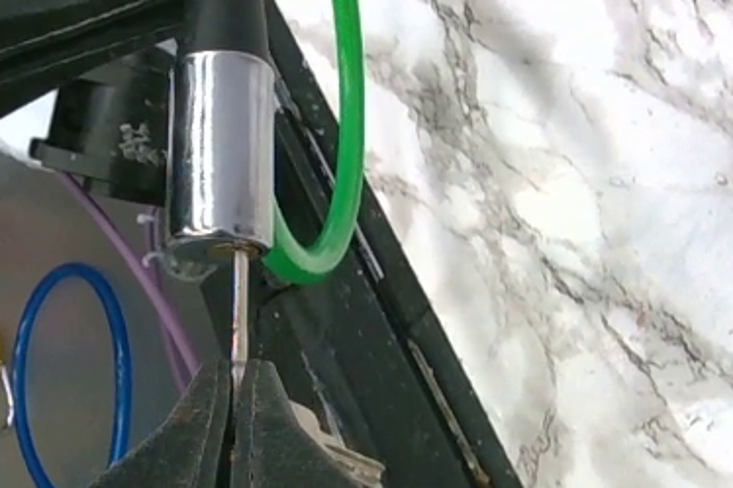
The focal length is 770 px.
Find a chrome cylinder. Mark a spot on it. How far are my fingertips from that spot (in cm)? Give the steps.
Where the fingertips would meet: pixel (242, 376), depth ≈ 14.9 cm
Chrome cylinder: pixel (222, 89), depth ≈ 15.0 cm
Ahead = object depth − fingertip depth = 15.0 − 14.9 = 0.1 cm
Right of the fingertips ≈ -0.4 cm
Down from the fingertips ≈ -5.6 cm
Distance = √(ahead² + right² + down²) = √(0.1² + (-0.4)² + (-5.6)²) = 5.6 cm
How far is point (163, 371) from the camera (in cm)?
57.0
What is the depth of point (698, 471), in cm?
32.1
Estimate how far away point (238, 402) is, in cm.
11.7
